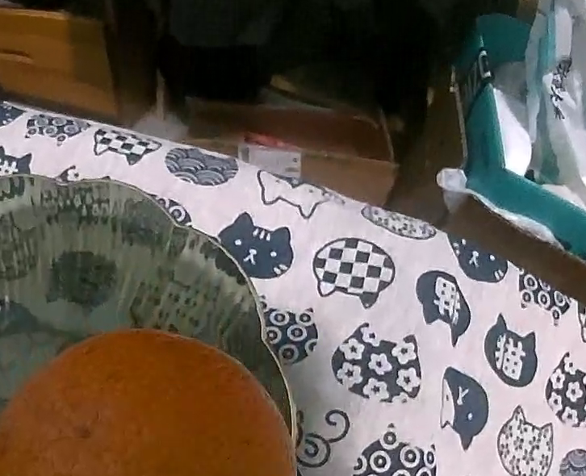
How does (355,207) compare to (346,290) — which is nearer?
(346,290)

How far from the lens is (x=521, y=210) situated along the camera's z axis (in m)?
0.379

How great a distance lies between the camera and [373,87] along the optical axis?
701 millimetres

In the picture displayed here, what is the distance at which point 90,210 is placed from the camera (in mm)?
253

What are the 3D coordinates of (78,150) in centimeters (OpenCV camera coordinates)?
(-12.0, -5.4, 26.8)

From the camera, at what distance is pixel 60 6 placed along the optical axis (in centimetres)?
63.9

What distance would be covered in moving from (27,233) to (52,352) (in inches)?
2.79

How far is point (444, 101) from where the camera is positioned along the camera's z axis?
0.509 meters

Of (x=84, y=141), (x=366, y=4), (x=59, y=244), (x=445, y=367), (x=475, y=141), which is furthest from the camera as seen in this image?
(x=366, y=4)

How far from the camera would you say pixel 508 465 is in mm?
215

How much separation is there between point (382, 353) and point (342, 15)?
1.325 feet

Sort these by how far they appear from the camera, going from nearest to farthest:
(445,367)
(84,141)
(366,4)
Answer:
(445,367) → (84,141) → (366,4)

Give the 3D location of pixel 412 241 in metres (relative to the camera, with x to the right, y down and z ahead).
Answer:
(0.062, 0.000, 0.254)

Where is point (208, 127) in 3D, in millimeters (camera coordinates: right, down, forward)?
(-110, -156, 683)

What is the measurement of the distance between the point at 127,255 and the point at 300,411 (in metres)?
0.117

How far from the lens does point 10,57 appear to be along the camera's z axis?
0.702 m

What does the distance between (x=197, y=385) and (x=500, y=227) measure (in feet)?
1.235

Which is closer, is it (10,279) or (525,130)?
(10,279)

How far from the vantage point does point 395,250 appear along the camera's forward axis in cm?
24.9

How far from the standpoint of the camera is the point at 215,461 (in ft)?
0.243

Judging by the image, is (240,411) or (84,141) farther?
(84,141)

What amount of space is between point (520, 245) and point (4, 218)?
0.395m

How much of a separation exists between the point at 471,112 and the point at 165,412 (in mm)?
427
